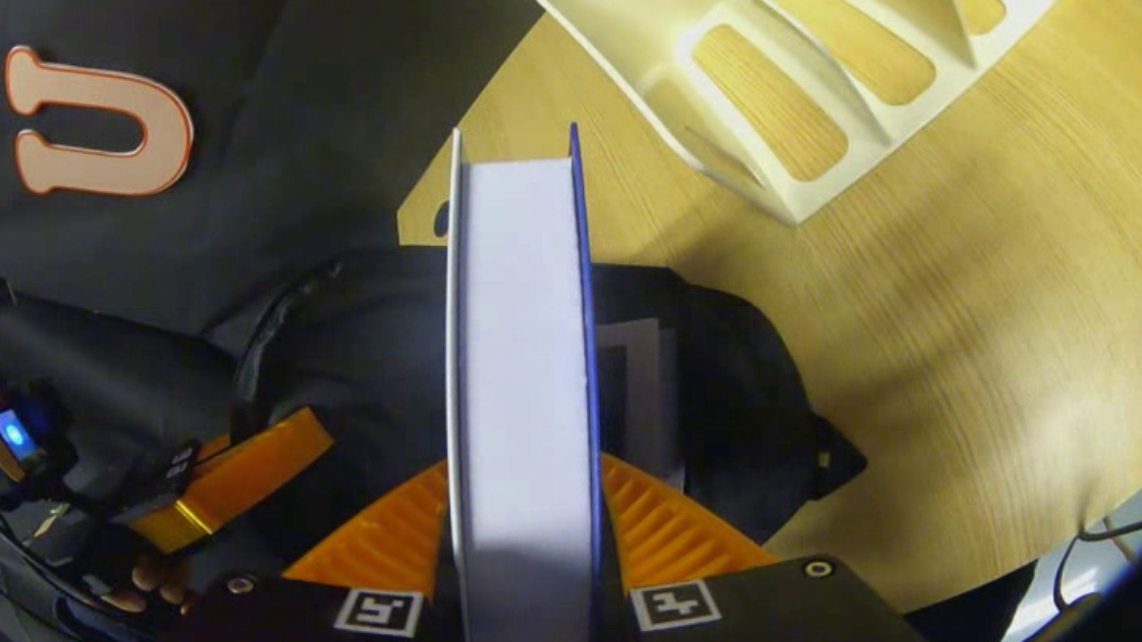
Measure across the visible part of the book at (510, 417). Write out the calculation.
True span ~ 3.5 cm
Edges: (446, 420), (598, 413)
Apparent span = sqrt((598 - 446)**2 + (420 - 413)**2) = 152 px
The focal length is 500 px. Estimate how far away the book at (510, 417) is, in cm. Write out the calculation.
Distance = focal length * true span / apparent span = 500 * 3.5 / 152 = 11.5 cm
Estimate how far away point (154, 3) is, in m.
0.37
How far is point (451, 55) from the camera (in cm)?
60.4
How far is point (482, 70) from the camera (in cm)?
64.7
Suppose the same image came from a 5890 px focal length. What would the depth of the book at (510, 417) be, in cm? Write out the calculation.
Distance = focal length * true span / apparent span = 5890 * 3.5 / 152 = 135.6 cm
